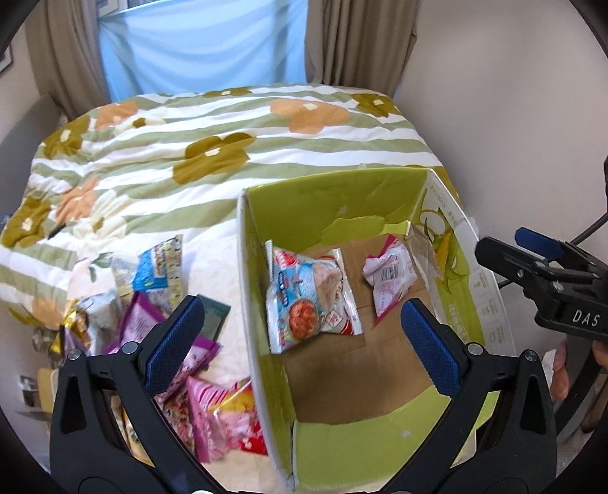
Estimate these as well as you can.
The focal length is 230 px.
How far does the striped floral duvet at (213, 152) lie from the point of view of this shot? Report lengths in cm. 73.7 centimeters
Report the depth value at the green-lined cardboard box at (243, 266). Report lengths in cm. 21.2 centimeters
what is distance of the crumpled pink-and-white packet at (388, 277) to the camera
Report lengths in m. 0.283 meters
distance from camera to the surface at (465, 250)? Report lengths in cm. 25.0 centimeters
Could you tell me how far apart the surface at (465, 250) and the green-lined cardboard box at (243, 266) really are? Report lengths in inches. 10.5 inches
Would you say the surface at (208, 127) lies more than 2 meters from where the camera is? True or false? false
